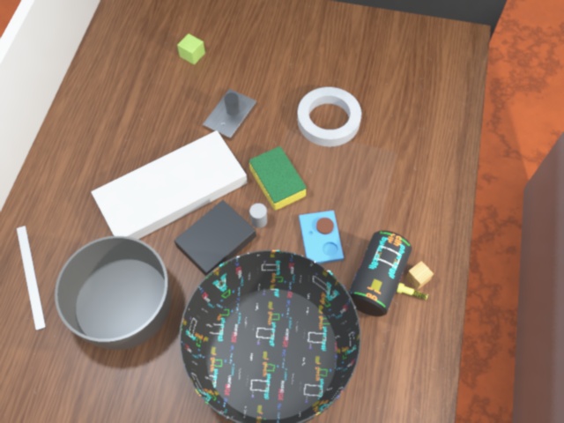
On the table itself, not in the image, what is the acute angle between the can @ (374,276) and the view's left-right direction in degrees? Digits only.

66

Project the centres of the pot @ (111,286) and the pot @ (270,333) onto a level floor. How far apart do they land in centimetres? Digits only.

24.8

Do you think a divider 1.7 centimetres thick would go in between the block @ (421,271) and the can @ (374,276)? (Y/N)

N.

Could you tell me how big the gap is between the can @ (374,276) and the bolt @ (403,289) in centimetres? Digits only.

0.6

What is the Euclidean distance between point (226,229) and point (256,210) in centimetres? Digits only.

5.8

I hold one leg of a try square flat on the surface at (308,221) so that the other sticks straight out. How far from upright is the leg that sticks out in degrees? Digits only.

0

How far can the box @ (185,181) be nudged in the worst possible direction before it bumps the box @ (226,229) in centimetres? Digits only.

2.0

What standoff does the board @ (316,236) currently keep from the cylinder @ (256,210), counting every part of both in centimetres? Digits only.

5.4

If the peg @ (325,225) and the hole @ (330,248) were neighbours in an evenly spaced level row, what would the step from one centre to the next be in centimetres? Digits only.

4.1

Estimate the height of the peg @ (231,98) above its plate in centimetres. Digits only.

3.5

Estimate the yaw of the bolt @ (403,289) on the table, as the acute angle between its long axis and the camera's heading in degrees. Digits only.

69

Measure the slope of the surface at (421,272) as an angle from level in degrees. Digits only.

0

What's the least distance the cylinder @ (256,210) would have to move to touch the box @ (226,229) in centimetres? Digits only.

1.0

